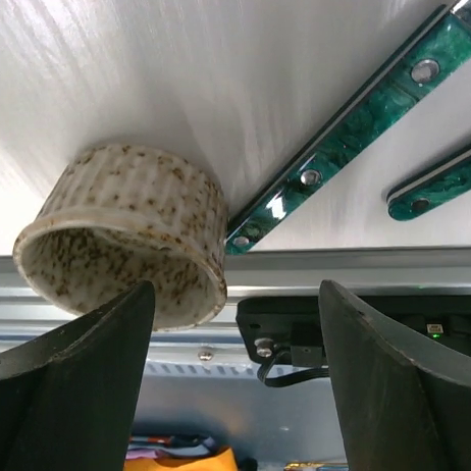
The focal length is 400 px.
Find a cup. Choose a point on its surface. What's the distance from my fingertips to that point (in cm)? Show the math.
Where the fingertips would meet: pixel (235, 284), depth ≈ 14.9 cm
Cup: pixel (133, 226), depth ≈ 11.1 cm
Forward = object depth - fingertip depth = 11.1 - 14.9 = -3.8 cm
Right of the fingertips ≈ -2.8 cm
Down from the fingertips ≈ -2.1 cm
Total distance = √(forward² + right² + down²) = √((-3.8)² + (-2.8)² + (-2.1)²) = 5.2 cm
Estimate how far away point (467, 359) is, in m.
0.078
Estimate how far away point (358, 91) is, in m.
0.113
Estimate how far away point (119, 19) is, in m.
0.104
